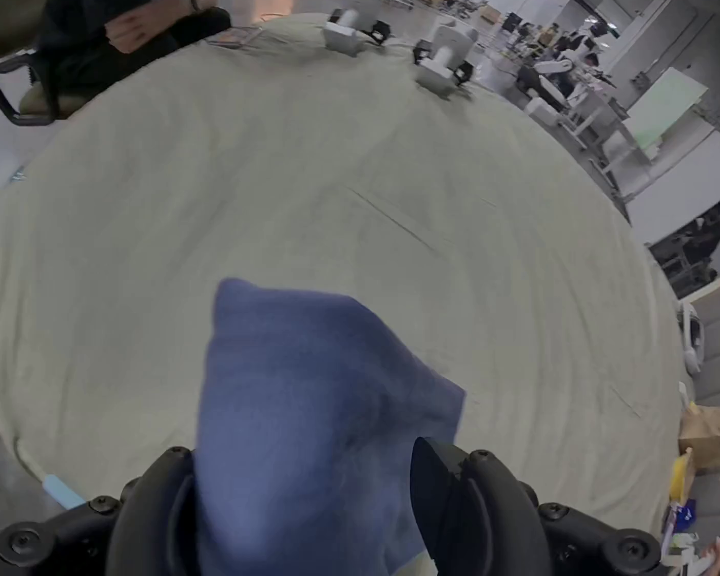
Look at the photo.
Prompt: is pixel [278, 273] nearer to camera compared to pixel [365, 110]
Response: yes

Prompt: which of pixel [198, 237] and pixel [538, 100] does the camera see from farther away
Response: That's pixel [538, 100].

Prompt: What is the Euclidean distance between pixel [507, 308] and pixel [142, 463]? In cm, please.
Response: That's roughly 36.6 centimetres.

